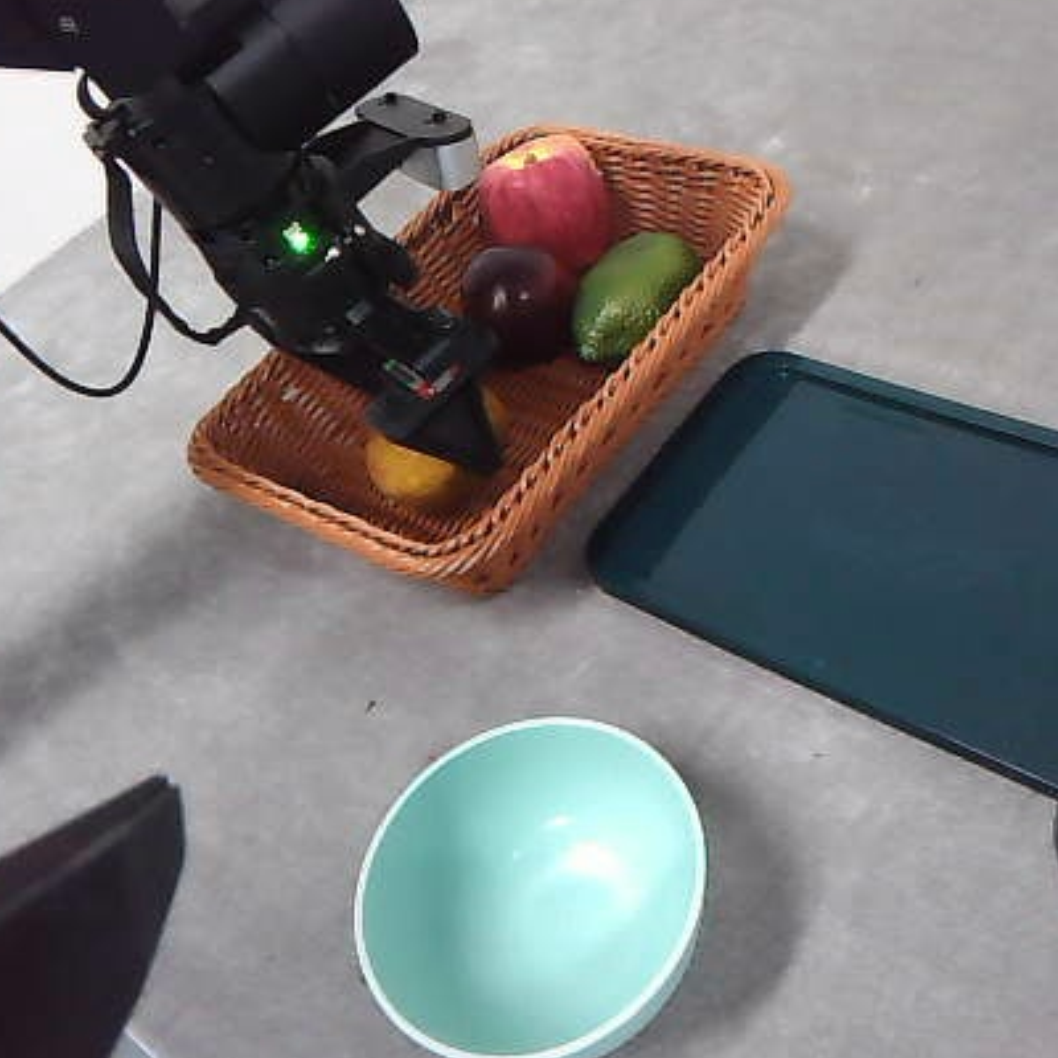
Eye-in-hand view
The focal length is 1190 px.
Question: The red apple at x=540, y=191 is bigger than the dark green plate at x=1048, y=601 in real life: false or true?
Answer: false

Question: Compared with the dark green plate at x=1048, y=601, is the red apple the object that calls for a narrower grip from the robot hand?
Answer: yes

